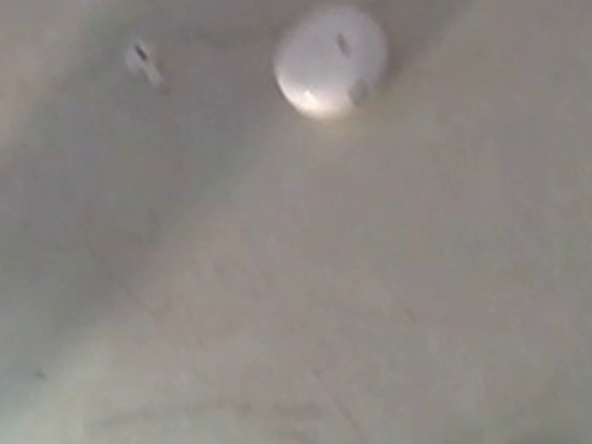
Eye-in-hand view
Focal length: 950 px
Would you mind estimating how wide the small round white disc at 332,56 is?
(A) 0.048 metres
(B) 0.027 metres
A
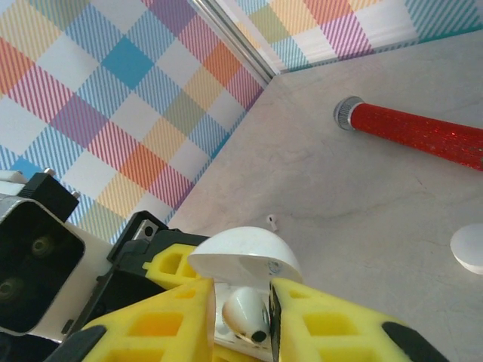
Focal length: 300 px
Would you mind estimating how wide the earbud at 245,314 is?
0.017 metres
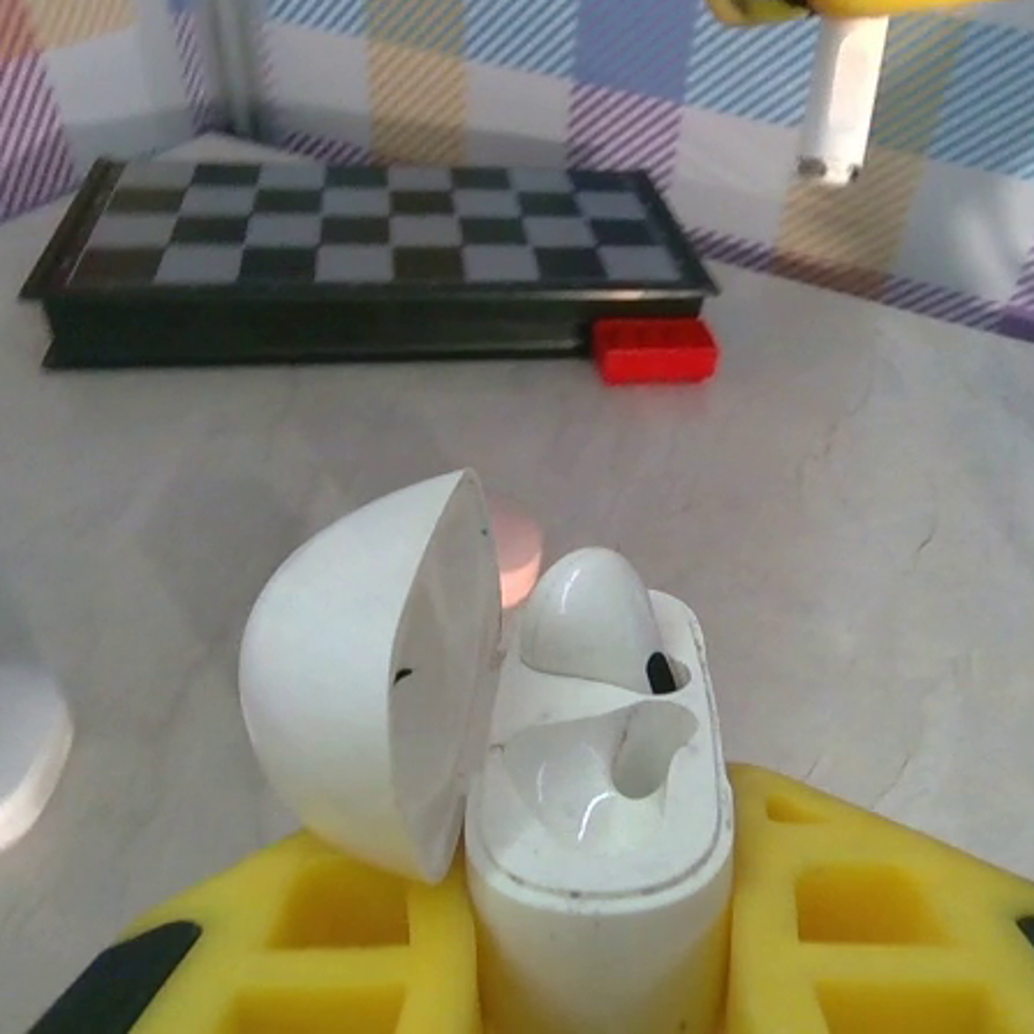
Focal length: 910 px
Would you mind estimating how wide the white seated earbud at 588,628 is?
0.012 metres
